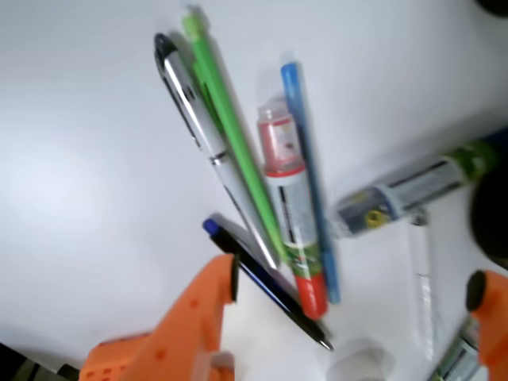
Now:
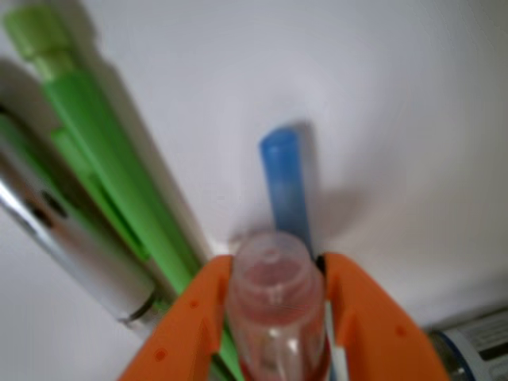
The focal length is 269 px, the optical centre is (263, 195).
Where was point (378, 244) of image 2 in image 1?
[325, 128]
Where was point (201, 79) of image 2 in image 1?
[237, 46]
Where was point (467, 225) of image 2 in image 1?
[369, 115]
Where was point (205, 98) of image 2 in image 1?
[239, 53]
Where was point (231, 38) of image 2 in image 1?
[248, 28]
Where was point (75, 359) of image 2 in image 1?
[165, 218]
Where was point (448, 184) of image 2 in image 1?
[352, 91]
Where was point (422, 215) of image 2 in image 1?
[344, 109]
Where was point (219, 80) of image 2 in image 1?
[244, 45]
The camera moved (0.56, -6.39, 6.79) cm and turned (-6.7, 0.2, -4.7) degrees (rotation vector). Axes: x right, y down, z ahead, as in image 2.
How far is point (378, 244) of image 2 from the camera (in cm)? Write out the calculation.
Match in image 1: (325, 128)
Lens distortion: small
Corrected for the turn = (325, 128) rotated by (6.7, -0.2, 4.7) degrees = (333, 99)
Parallax in y = 99 - 244 = -145 px
Pixels from centre = 99 - 195 = -96 px
Depth = (focal length * move down - pixels from centre * move ahead) / parallax = (269 * (-6.39) - (-96) * 6.79) / (-145) = (-1718.91 - (-651.84)) / (-145) = -1067.07 / (-145) = 7.4 cm
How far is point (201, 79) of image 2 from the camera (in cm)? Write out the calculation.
Match in image 1: (237, 46)
Lens distortion: small
Corrected for the turn = (237, 46) rotated by (6.7, -0.2, 4.7) degrees = (249, 0)
Parallax in y = 0 - 79 = -79 px
Pixels from centre = 0 - 195 = -195 px
Depth = (focal length * move down - pixels from centre * move ahead) / parallax = (269 * (-6.39) - (-195) * 6.79) / (-79) = (-1718.91 - (-1324.05)) / (-79) = -394.86 / (-79) = 5.0 cm
